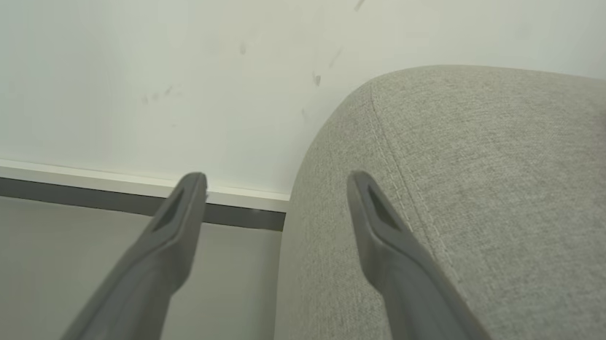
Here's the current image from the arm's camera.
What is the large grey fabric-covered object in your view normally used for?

Probably sitting or resting on

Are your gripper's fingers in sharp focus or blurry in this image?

Blurry

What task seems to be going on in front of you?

No clear task can be made out, as your open gripper is just near a rounded grey fabric surface with nothing held.

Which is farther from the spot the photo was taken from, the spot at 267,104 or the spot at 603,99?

spot at 267,104

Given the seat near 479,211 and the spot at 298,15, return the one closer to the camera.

seat near 479,211

